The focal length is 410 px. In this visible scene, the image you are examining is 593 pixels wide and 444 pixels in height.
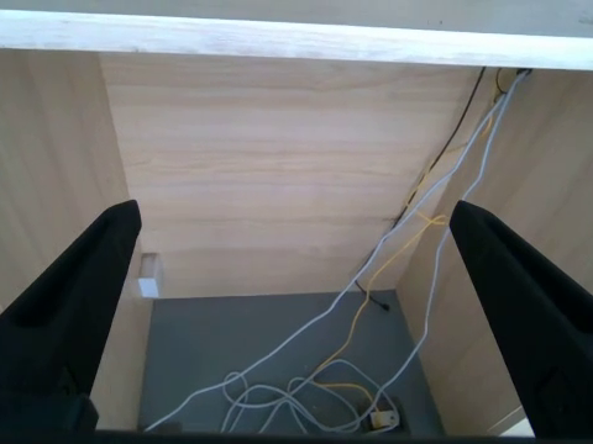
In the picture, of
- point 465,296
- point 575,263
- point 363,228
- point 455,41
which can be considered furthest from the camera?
point 363,228

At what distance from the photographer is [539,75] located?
0.779 metres

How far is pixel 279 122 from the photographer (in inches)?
32.70

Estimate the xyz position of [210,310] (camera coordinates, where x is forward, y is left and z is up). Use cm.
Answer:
(117.4, 24.6, -25.7)

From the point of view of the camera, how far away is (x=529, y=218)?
79.8 cm

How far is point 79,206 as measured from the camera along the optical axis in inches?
21.71

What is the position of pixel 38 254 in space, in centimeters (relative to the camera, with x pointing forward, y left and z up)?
(41.6, 26.9, -3.5)

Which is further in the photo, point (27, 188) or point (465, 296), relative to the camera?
point (465, 296)

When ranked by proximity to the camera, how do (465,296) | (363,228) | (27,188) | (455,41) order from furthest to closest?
(363,228), (465,296), (27,188), (455,41)

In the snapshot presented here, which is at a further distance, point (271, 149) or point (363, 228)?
point (363, 228)

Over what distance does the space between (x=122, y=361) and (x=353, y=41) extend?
830mm

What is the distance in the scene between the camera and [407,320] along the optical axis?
1.231 metres

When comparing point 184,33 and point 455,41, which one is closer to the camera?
point 184,33

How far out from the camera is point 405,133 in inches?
35.68

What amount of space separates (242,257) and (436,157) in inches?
21.02

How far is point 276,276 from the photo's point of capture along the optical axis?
118.1cm

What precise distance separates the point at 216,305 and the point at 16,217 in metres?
0.856

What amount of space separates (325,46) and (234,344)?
1.026 metres

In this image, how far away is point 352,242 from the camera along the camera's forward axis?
44.44 inches

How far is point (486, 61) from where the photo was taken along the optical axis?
227 millimetres

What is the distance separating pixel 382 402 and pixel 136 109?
0.917 m

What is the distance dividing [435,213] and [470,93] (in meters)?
0.320

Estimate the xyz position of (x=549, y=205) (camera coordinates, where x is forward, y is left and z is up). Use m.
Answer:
(0.755, -0.439, 0.028)
